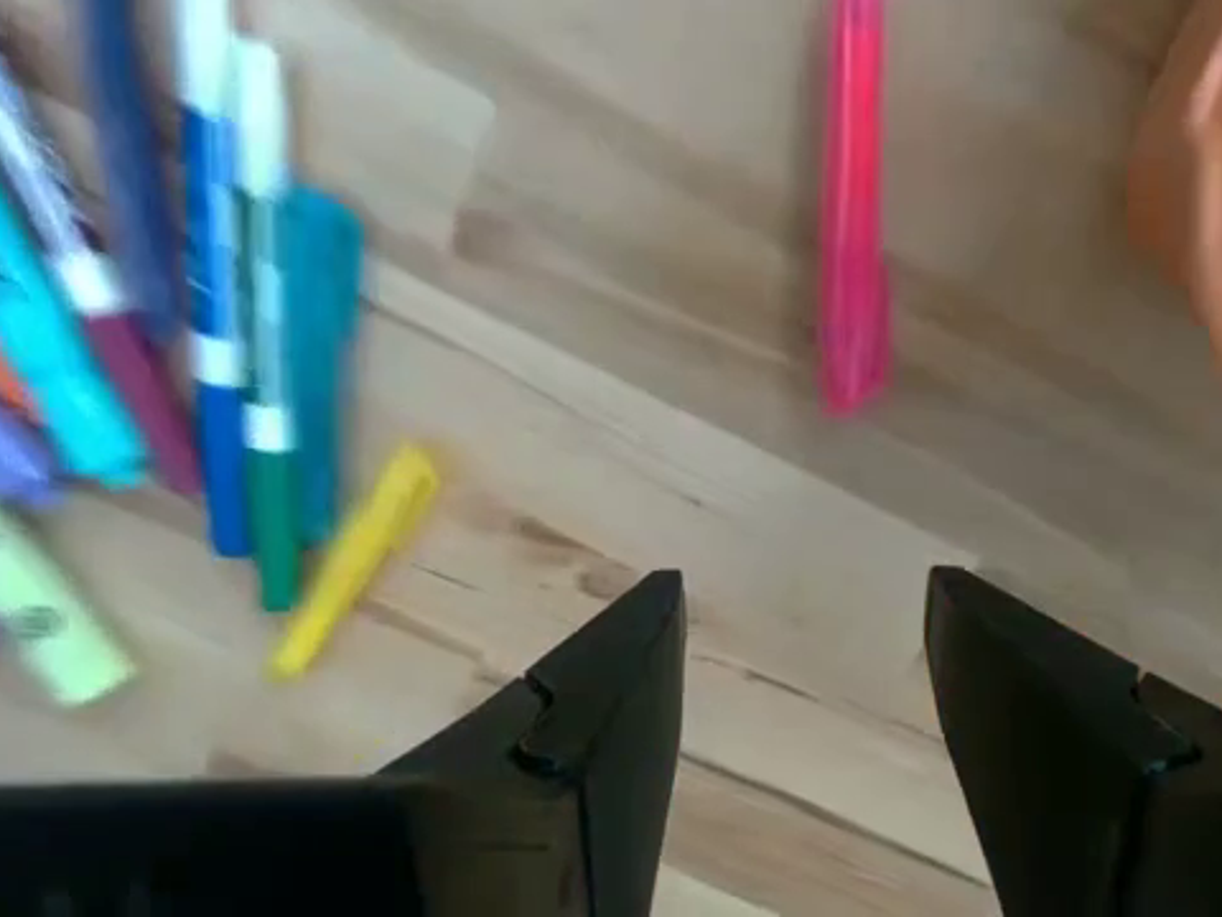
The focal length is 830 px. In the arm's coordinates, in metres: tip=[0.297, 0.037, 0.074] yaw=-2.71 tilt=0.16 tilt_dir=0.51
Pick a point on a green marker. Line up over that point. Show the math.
Green marker: at (11, 582)
Where the gripper would land: (841, 410)
Offset right in the picture: about -0.212 m
Offset up in the picture: about -0.051 m
Picture right, in the arm's axes = (cos(yaw), sin(yaw)) = (cos(-2.71), sin(-2.71)) = (-0.908, -0.418)
Picture up, in the arm's axes = (-sin(yaw), cos(yaw)) = (0.418, -0.908)
Move = offset right * picture right + offset up * picture up = -0.212 * (-0.908, -0.418) + (-0.051) * (0.418, -0.908) = (0.171, 0.135) m
New position = tip + move = (0.297, 0.037) + (0.171, 0.135) = (0.468, 0.172) m
Length of the move = sqrt(0.171^2 + 0.135^2) = 0.218 m
Lined up before moving (within 0.02 m)? 0.218 >= 0.02, so no
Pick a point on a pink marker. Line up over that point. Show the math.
Pink marker: at (854, 332)
Where the gripper would land: (841, 410)
Offset right in the picture: about 0.002 m
Offset up in the picture: about 0.018 m
Picture right, in the arm's axes = (cos(yaw), sin(yaw)) = (cos(-2.71), sin(-2.71)) = (-0.908, -0.418)
Picture up, in the arm's axes = (-sin(yaw), cos(yaw)) = (0.418, -0.908)
Move = offset right * picture right + offset up * picture up = 0.002 * (-0.908, -0.418) + 0.018 * (0.418, -0.908) = (0.006, -0.017) m
New position = tip + move = (0.297, 0.037) + (0.006, -0.017) = (0.303, 0.020) m
Length of the move = sqrt(0.006^2 + (-0.017)^2) = 0.018 m
Lined up before moving (within 0.02 m)? 0.018 < 0.02, so yes
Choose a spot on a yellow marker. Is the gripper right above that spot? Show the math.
Yellow marker: at (378, 526)
Where the gripper would land: (841, 410)
Offset right in the picture: about -0.112 m
Offset up in the picture: about -0.033 m
Picture right, in the arm's axes = (cos(yaw), sin(yaw)) = (cos(-2.71), sin(-2.71)) = (-0.908, -0.418)
Picture up, in the arm's axes = (-sin(yaw), cos(yaw)) = (0.418, -0.908)
Move = offset right * picture right + offset up * picture up = -0.112 * (-0.908, -0.418) + (-0.033) * (0.418, -0.908) = (0.088, 0.077) m
New position = tip + move = (0.297, 0.037) + (0.088, 0.077) = (0.385, 0.114) m
Length of the move = sqrt(0.088^2 + 0.077^2) = 0.117 m
Lined up (within 0.02 m)? 0.117 >= 0.02, so no
